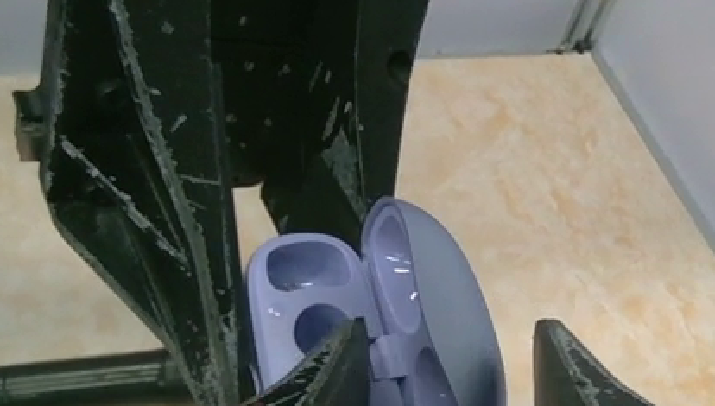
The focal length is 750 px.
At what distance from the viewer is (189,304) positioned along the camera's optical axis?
6.56 inches

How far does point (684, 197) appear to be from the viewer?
28.50 inches

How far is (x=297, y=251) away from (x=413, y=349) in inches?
1.41

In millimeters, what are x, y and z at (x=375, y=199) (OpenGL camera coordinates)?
(5, 1, -181)

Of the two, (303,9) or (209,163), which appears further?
(303,9)

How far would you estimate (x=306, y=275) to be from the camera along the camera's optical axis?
0.554ft

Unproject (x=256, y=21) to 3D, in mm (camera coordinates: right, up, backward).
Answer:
(-24, 44, -190)

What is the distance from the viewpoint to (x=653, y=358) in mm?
592

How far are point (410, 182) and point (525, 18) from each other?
0.309 m

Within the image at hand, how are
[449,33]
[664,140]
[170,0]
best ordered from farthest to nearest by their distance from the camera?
1. [449,33]
2. [664,140]
3. [170,0]

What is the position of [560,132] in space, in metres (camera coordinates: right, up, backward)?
(0.211, 0.073, -0.755)

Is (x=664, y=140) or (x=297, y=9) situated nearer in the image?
(x=297, y=9)

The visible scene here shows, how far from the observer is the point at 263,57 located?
19.7 centimetres

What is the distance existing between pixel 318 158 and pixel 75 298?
42.1 cm

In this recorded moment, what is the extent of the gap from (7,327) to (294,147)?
1.352 ft

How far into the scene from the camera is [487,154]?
2.354 ft

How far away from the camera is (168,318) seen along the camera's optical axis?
17.2cm

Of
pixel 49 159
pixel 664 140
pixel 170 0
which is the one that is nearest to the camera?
pixel 170 0

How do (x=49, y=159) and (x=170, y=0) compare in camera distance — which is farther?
(x=49, y=159)

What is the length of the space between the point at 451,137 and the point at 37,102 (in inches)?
21.91

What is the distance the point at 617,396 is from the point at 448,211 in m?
0.568

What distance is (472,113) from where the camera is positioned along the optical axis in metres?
0.753

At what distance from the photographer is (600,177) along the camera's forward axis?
0.722m
